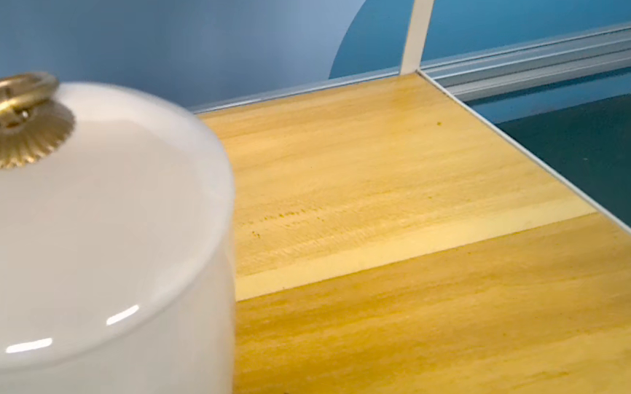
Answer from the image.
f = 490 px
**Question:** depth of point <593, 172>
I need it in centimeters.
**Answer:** 52.2 cm or so.

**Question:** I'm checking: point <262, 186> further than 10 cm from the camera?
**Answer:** yes

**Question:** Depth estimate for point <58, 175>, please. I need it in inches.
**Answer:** Approximately 3.0 in.

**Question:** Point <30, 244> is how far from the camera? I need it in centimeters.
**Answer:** Depth: 6.7 cm.

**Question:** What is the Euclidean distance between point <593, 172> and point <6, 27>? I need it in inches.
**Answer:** That's roughly 20.4 in.

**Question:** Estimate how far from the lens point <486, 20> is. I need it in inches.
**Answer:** The depth is 20.5 in.

